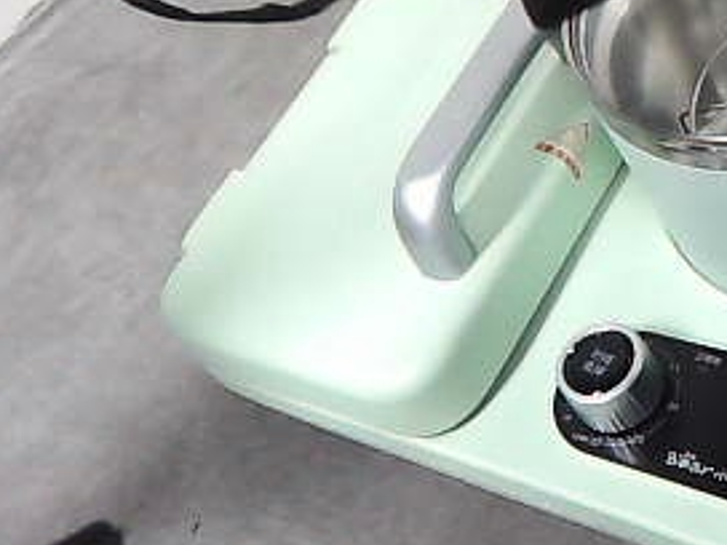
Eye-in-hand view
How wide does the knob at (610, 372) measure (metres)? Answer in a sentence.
A grasp on the knob at (610, 372) requires a jaw opening of about 0.036 m.
